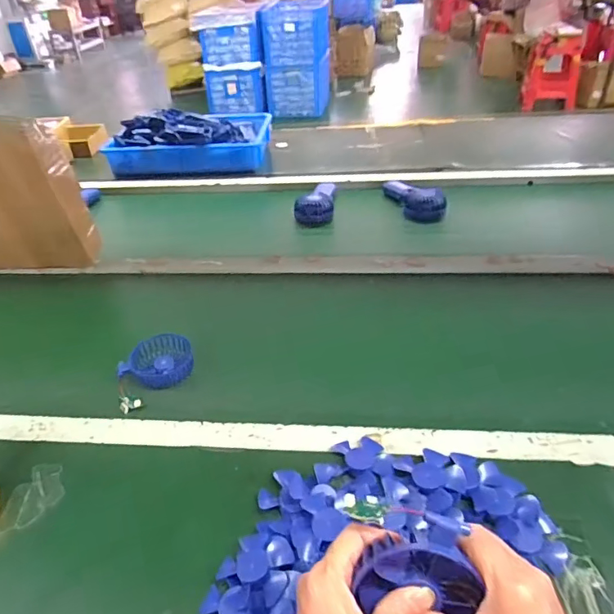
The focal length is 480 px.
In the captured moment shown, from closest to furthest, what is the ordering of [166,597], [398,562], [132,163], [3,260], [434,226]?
[398,562] → [166,597] → [3,260] → [434,226] → [132,163]

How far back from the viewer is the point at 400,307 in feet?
2.946

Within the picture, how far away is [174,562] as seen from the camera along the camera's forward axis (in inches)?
18.67

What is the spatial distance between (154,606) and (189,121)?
1.101 meters

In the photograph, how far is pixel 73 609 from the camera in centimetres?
44.1

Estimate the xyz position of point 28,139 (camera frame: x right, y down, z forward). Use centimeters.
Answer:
(-42.0, -25.2, 68.2)

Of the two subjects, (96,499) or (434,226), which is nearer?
(96,499)

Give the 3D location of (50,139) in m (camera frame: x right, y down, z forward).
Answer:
(-0.402, -0.262, 0.711)

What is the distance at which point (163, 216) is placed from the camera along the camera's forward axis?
4.903 ft

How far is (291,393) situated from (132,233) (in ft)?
2.909

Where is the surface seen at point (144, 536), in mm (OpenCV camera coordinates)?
(-172, 239, 493)

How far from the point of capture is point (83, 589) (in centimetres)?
45.4

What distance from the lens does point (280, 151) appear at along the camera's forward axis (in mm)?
1358

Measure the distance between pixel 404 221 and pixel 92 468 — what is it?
2.529 ft

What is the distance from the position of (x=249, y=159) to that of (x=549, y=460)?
937 mm

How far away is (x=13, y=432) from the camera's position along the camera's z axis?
0.583 m

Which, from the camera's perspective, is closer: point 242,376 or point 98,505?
point 98,505

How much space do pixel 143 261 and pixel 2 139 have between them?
0.303 meters

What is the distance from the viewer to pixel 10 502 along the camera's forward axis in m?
0.517

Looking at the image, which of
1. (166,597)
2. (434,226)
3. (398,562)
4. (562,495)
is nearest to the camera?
(398,562)

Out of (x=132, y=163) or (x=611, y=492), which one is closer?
(x=611, y=492)

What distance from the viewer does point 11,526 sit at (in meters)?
0.496

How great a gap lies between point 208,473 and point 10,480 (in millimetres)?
231
